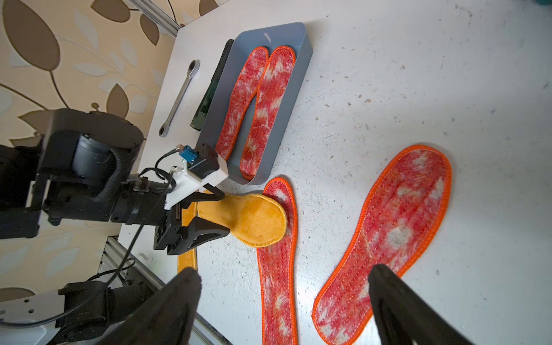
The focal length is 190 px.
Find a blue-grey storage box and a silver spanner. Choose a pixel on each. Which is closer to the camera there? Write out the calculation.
Blue-grey storage box: at (288, 35), depth: about 35.0 cm
Silver spanner: at (194, 65), depth: about 54.9 cm
Depths: 35.0 < 54.9
Closer: blue-grey storage box
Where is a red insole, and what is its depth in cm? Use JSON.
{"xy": [274, 256], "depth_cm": 29.1}
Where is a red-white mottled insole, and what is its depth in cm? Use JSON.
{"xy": [407, 200], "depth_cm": 21.5}
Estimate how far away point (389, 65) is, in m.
0.262
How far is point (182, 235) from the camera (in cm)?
28.1
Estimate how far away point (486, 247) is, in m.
0.180
